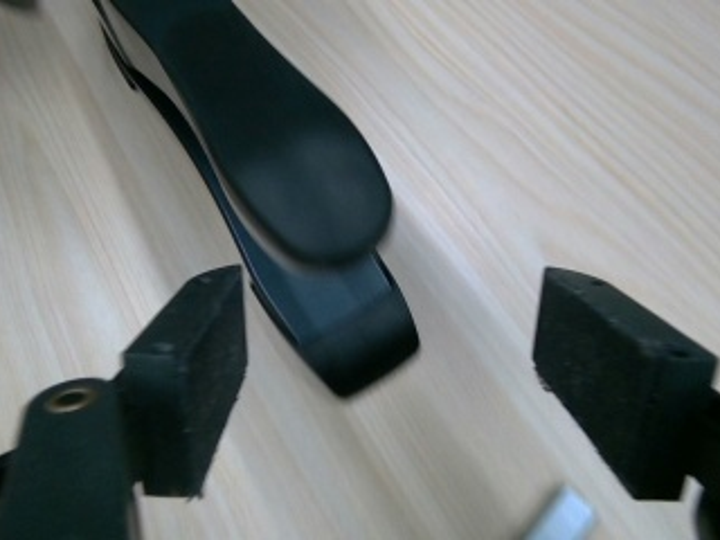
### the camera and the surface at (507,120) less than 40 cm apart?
yes

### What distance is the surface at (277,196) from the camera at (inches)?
Depth: 4.7 in.

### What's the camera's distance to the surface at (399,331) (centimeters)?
Roughly 18.8 cm from the viewpoint.

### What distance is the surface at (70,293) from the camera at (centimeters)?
It's 21.0 cm away.

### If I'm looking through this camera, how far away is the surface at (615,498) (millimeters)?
It's 176 mm away.

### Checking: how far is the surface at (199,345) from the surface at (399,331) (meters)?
0.123 m

